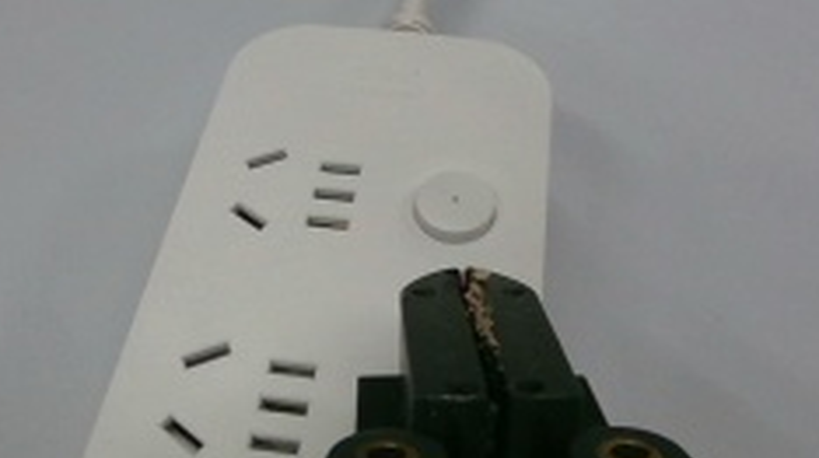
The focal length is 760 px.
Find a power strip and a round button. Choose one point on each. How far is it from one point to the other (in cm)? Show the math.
Power strip: at (372, 166), depth ≈ 14.2 cm
Round button: at (453, 197), depth ≈ 13.6 cm
Offset across the image ≈ 1.6 cm
Depth offset = 14.2 − 13.6 = 0.6 cm
Distance = √(offset across the image² + depth offset²) = √(1.6² + 0.6²) = 1.7 cm
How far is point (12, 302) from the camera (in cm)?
16.3
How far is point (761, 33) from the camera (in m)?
0.21
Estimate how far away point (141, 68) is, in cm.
20.4
